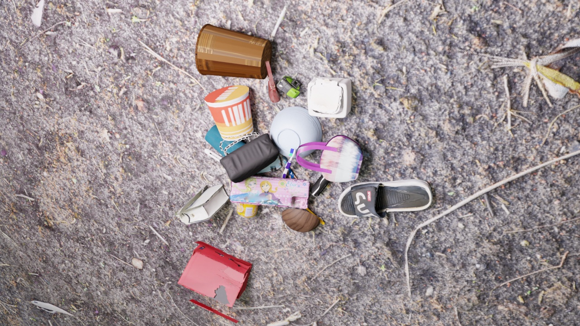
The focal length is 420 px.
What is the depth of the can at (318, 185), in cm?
120.2
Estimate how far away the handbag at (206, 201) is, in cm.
132.2
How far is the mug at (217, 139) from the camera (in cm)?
123.6
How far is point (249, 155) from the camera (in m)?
1.100
